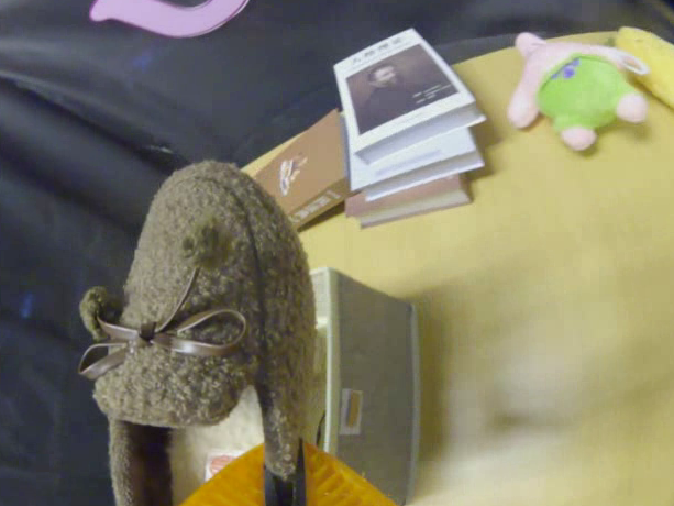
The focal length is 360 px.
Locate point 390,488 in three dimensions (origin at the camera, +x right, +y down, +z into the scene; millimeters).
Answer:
(63, 263, 284)

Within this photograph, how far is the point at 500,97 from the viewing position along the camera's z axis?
49.2 centimetres

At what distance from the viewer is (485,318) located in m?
0.368

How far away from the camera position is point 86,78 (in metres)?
0.660

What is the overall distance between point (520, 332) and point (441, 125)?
28.5 centimetres

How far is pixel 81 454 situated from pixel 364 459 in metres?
0.718

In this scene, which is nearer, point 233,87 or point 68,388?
point 68,388

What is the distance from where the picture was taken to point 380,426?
292 millimetres

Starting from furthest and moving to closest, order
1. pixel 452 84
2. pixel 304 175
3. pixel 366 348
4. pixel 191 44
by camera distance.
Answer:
pixel 191 44 > pixel 304 175 > pixel 452 84 > pixel 366 348

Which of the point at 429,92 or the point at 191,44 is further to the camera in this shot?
the point at 191,44

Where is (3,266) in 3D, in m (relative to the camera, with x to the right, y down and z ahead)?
(-0.719, -0.005, 0.541)

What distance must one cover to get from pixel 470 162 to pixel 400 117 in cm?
10.6

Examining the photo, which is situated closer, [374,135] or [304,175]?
[374,135]

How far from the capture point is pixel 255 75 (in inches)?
30.45

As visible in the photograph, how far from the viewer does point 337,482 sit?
9.4cm

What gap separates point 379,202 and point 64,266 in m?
0.711

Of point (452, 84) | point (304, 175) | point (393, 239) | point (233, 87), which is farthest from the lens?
point (233, 87)

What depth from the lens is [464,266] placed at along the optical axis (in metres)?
0.415

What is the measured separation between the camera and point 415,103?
1.380ft

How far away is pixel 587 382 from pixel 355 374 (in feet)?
0.761

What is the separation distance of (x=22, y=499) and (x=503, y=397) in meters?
0.939

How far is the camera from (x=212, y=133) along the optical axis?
91.9cm

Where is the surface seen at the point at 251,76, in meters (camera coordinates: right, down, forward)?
(-0.189, -0.508, 0.774)
